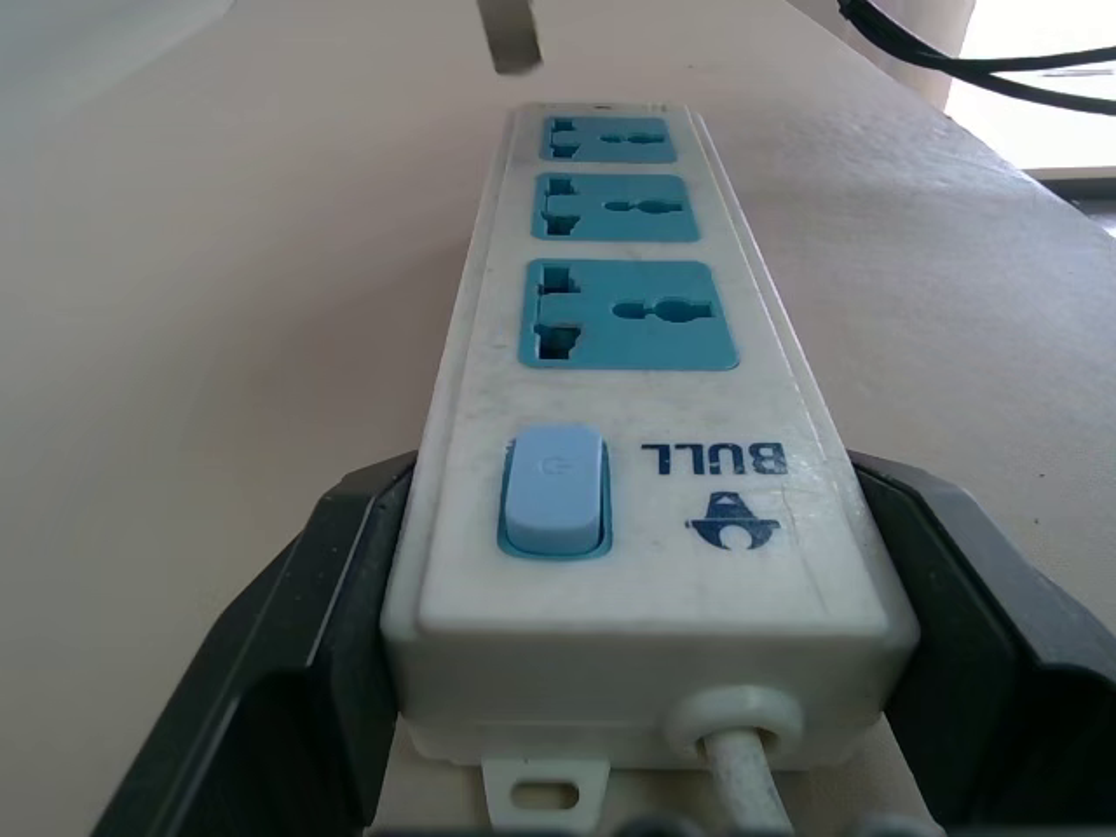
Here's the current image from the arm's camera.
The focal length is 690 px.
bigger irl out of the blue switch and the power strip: the power strip
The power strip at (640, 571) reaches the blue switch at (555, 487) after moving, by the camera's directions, 1 centimetre to the left, 1 centimetre up and 0 centimetres forward.
